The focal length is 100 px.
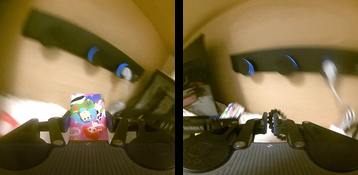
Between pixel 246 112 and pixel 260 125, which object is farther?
pixel 246 112

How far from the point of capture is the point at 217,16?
32.4 centimetres

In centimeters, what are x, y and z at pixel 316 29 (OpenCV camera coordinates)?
(12.9, -16.5, 22.7)

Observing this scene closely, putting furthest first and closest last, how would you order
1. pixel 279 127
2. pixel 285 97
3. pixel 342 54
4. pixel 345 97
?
pixel 285 97
pixel 345 97
pixel 342 54
pixel 279 127

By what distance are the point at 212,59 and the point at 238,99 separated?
249mm

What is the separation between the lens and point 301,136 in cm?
6.4

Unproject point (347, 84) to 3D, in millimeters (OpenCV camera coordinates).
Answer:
(243, -15, 248)

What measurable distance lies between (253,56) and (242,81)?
0.409ft

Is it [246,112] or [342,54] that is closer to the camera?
[342,54]

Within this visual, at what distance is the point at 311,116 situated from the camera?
1.161 ft

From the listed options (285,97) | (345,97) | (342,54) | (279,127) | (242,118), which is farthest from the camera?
(242,118)

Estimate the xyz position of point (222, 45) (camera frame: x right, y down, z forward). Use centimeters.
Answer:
(-21.0, -18.9, 37.6)

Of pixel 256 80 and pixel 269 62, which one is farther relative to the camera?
pixel 256 80

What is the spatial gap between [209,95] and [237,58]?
18.9 cm

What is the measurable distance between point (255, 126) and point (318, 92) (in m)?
0.275

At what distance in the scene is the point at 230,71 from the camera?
42.0 cm

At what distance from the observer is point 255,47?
0.323 m

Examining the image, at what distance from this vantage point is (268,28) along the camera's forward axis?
28.0cm

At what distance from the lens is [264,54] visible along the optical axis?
1.047 feet

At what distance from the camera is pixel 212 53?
1.379 feet

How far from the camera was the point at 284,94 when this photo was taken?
14.20 inches

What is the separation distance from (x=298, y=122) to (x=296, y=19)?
383 mm

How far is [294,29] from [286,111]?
30.1 cm
